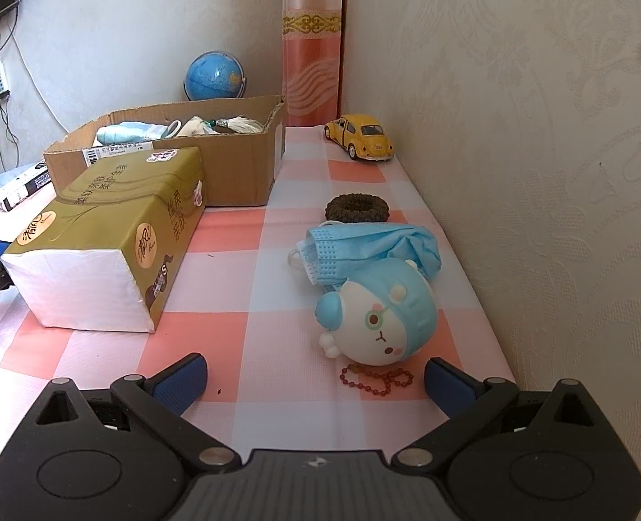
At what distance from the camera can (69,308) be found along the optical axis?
0.148 m

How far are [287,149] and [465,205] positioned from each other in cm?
23.1

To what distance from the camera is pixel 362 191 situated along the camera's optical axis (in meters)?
0.299

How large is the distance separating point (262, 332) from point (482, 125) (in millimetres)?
191

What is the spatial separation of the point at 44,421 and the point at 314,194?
0.264 m

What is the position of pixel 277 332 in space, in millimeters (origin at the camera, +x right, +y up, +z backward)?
(-22, -37, -169)

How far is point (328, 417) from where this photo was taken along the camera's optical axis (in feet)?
0.432

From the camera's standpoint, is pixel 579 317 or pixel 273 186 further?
pixel 273 186

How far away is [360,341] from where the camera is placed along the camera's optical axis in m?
0.134

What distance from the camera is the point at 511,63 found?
0.150 meters

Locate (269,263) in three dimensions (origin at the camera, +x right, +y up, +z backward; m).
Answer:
(-0.032, -0.002, -0.213)

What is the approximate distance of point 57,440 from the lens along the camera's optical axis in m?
0.045

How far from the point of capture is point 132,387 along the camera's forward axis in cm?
8.1

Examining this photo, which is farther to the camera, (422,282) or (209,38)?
(209,38)

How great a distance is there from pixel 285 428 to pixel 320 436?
0.015m

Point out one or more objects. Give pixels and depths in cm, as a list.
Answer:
- blue face mask (364, 247): 17.9 cm
- dark scrunchie (357, 208): 24.8 cm
- yellow toy car (359, 137): 35.4 cm

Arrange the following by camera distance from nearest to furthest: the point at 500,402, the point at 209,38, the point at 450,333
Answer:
the point at 500,402, the point at 450,333, the point at 209,38

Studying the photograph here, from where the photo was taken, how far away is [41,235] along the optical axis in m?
0.136
